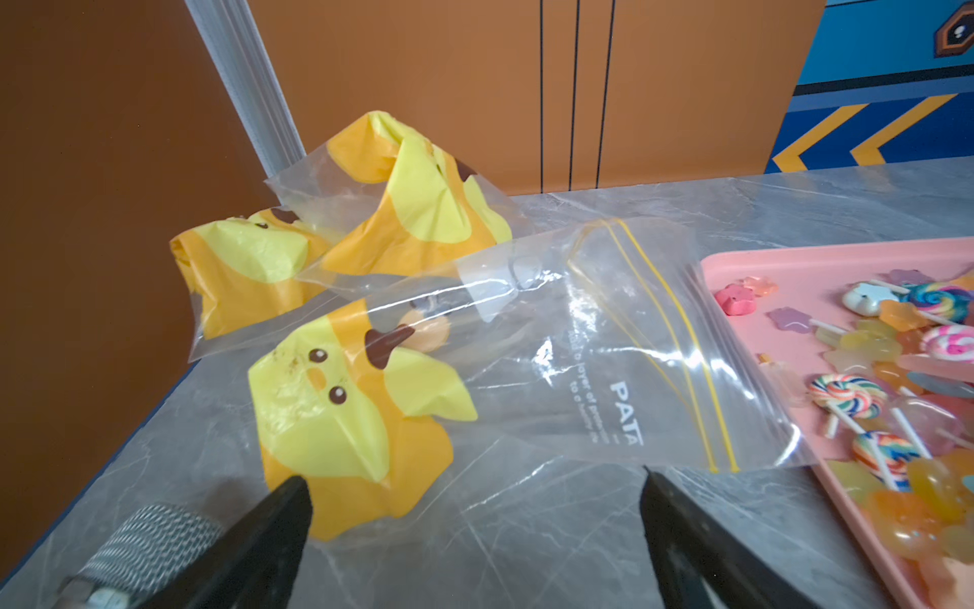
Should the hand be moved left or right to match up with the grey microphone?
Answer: left
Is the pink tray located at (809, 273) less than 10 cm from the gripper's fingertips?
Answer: No.
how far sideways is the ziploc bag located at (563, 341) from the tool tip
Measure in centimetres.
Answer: right: 3.2
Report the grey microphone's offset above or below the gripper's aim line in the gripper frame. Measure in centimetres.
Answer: down: 5.3
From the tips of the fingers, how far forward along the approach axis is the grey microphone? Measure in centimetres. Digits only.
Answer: 1.9
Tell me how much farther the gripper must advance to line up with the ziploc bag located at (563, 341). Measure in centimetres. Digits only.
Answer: 4.2
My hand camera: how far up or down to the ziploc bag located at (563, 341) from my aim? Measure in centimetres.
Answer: up: 1.9
